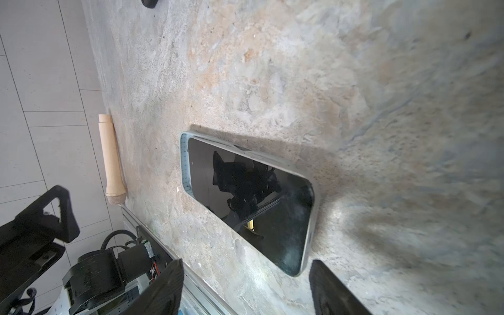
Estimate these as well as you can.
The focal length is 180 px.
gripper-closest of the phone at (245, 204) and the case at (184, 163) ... The phone
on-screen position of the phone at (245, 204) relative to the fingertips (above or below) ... Above
